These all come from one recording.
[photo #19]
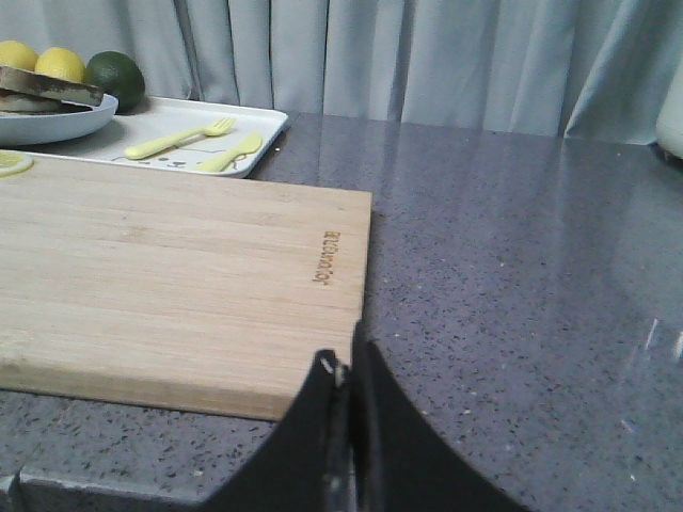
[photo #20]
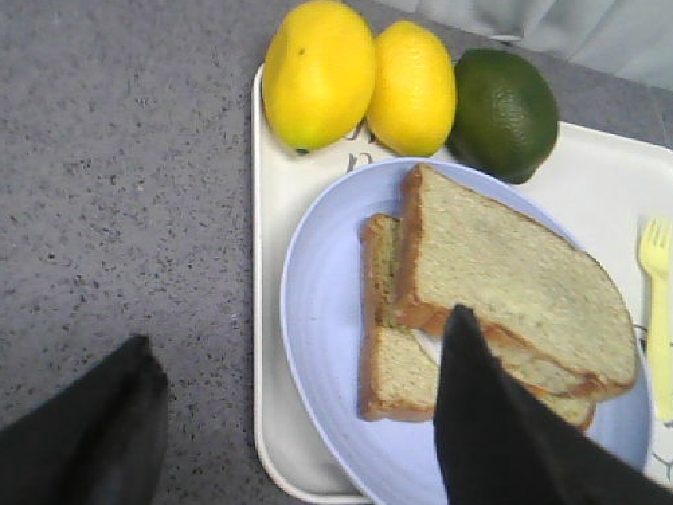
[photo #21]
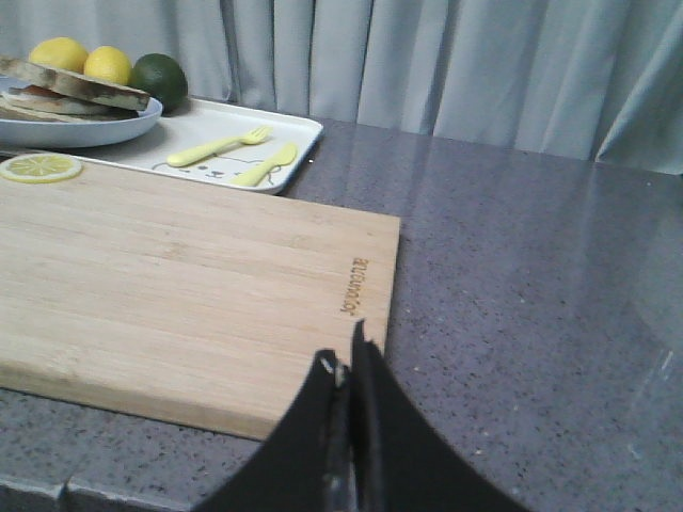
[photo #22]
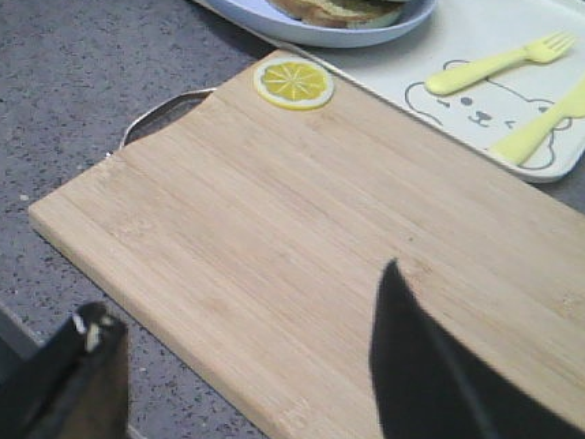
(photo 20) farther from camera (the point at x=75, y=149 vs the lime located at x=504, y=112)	lime located at x=504, y=112
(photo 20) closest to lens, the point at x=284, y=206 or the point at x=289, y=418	point at x=289, y=418
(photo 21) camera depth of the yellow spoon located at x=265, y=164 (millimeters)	537
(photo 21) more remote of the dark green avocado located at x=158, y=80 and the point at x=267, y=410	dark green avocado located at x=158, y=80
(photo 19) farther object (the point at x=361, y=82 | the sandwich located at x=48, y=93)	point at x=361, y=82
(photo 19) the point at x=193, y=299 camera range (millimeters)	262
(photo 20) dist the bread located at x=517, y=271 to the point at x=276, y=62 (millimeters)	168
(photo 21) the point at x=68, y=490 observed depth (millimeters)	205
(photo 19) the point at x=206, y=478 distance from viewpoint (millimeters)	189
